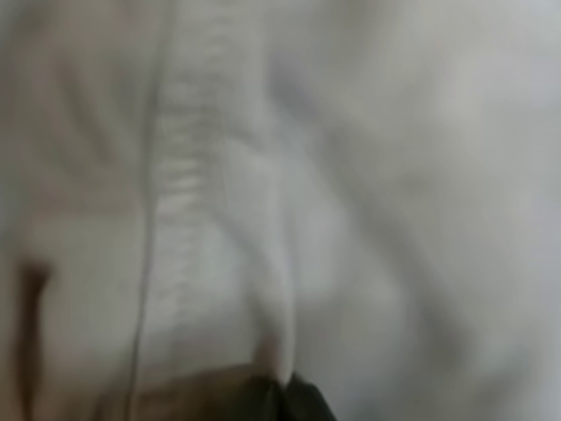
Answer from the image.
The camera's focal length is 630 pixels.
**How far is the spot at pixel (296, 123) from where the picture was taken, in centimetres?**
13.1

**How far is the spot at pixel (127, 115) located from the spot at pixel (437, 2), in centimetres?**
7.1

**What depth does the camera see the spot at pixel (43, 146) at, in centimetres?**
13.0

**So how far is the spot at pixel (43, 146) from the spot at pixel (296, 123), in centimetres?**
5.2

**What's the distance to the spot at pixel (437, 2) from the camera position, in centimetres?**
13.6

**distance from camera to the spot at pixel (156, 78), in centimetres?**
13.1

**Where along the depth axis is the spot at pixel (92, 218), counting from the camera, in centimetres?**
12.8

